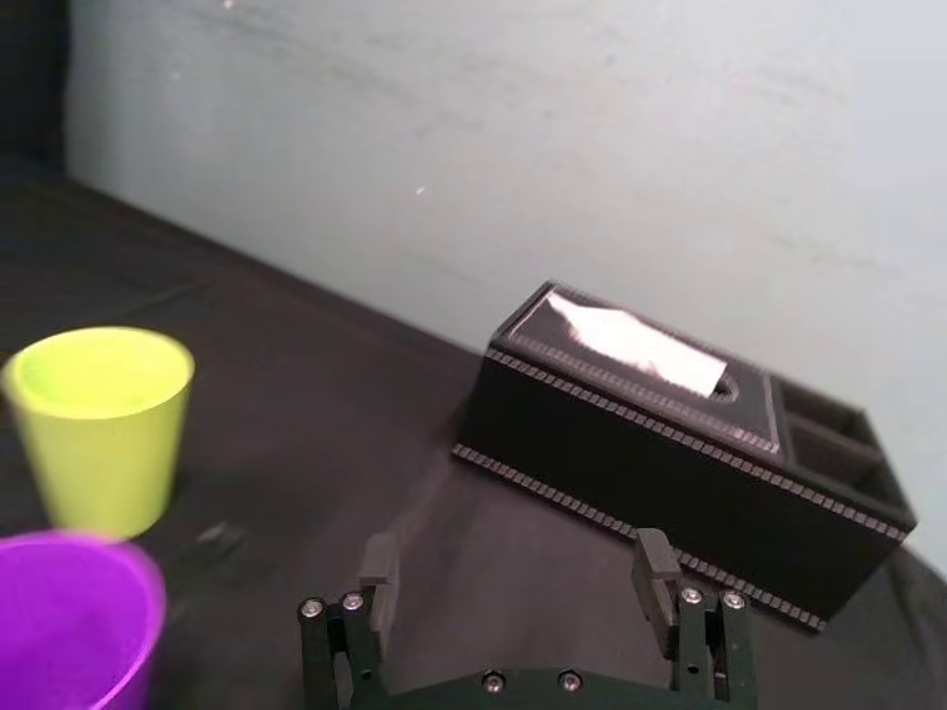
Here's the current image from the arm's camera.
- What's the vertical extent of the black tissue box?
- I'd say 107mm.
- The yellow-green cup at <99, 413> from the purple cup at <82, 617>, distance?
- Roughly 73mm in a straight line.
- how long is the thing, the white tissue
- Estimated 117mm.
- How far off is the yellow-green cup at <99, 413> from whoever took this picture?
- Around 218mm.
